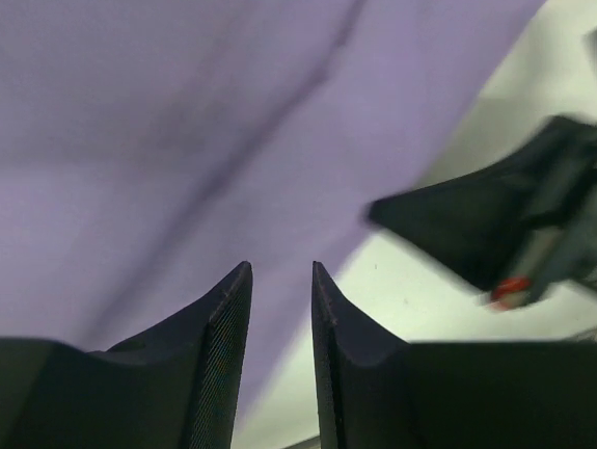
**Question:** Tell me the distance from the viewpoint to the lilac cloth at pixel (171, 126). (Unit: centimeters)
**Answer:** 18.4 centimetres

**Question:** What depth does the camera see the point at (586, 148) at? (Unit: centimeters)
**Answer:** 18.9 centimetres

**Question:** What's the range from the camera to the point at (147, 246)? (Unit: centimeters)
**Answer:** 20.2 centimetres

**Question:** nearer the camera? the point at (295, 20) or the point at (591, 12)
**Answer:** the point at (295, 20)

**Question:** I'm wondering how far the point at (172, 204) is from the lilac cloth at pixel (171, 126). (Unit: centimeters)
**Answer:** 3.8 centimetres

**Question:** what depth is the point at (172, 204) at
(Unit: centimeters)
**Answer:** 19.9 centimetres

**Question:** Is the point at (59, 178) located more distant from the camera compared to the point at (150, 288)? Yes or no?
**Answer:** no

